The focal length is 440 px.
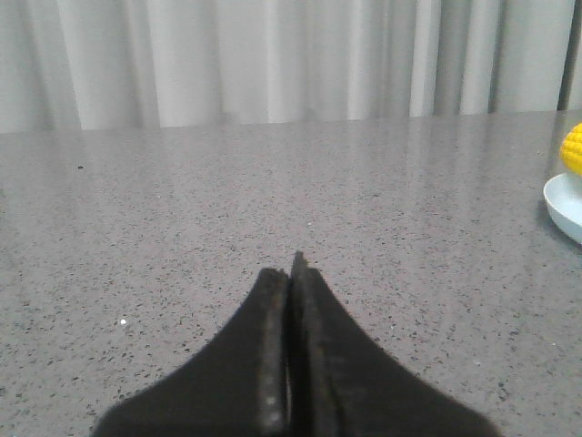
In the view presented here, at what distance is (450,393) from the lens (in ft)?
0.663

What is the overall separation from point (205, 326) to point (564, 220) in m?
0.259

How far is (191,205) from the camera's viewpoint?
0.419 meters

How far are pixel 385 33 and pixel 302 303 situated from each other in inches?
27.08

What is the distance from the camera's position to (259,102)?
2.427ft

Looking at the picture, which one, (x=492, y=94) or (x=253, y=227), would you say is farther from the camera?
(x=492, y=94)

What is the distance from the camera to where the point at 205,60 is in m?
0.707

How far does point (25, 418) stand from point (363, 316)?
0.560 feet

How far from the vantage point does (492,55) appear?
0.720m

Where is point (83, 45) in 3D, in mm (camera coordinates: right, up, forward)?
(-318, 232, 685)

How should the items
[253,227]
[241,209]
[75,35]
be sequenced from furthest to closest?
[75,35], [241,209], [253,227]

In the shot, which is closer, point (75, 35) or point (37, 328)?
point (37, 328)

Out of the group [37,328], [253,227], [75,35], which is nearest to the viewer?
[37,328]

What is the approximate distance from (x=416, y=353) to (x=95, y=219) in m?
0.298

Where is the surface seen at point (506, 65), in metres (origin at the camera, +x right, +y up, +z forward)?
(0.355, 0.221, 0.745)

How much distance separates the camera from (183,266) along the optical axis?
0.315 m

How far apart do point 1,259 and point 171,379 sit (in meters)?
0.336

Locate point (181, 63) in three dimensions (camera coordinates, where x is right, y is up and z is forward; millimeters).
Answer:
(-173, 211, 701)

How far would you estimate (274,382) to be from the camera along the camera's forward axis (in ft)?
0.215

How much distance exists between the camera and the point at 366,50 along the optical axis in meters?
0.699

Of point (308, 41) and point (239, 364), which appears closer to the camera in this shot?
point (239, 364)

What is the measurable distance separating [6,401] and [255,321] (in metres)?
0.189

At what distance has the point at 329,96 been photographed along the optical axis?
0.742 m
